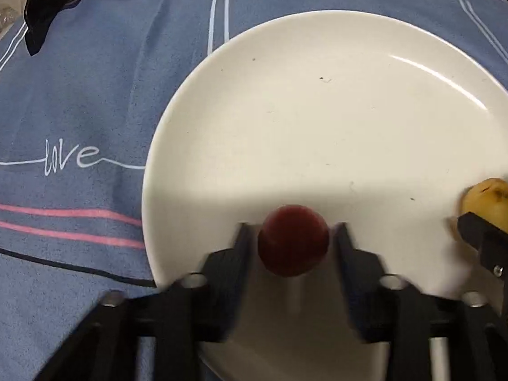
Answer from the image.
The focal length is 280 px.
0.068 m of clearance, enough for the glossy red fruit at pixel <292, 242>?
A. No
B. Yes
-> B
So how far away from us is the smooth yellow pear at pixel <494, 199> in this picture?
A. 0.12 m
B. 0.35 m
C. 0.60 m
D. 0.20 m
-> A
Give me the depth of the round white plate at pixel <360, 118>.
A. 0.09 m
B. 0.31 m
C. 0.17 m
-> C
